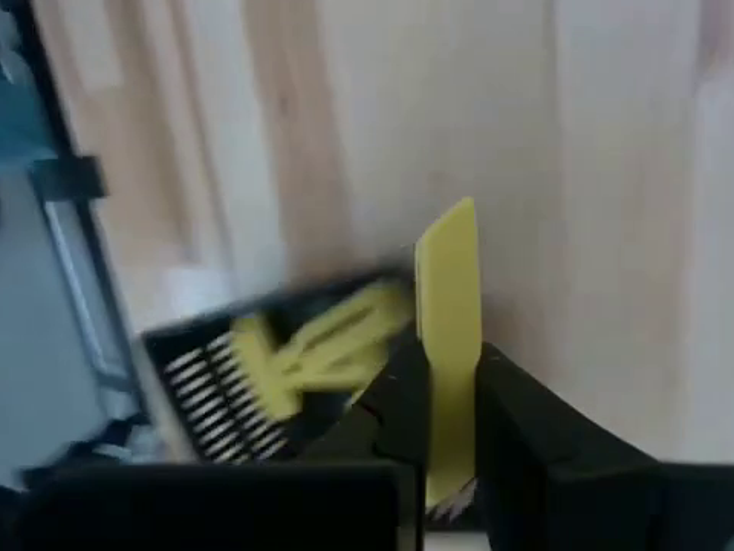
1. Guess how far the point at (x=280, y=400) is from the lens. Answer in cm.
~25.5 cm
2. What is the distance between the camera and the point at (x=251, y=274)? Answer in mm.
~273 mm
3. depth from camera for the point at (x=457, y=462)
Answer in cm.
~8.8 cm
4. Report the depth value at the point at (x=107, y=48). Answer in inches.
~10.7 in
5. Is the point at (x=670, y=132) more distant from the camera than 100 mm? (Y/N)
Y
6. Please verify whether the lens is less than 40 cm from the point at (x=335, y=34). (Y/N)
Y
